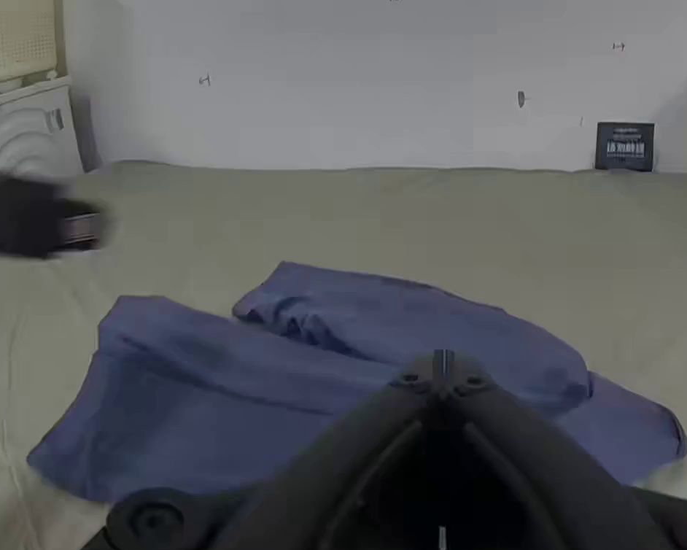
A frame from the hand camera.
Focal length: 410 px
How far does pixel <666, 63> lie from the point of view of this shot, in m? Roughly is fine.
0.75 metres.
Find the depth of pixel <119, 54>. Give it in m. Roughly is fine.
I'd say 1.26 metres.
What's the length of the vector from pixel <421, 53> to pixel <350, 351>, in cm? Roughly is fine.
That's roughly 85 centimetres.
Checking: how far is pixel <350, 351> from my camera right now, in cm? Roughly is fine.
It's 46 centimetres away.
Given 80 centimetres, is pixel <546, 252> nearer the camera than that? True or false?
true
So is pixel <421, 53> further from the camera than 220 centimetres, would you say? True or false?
false
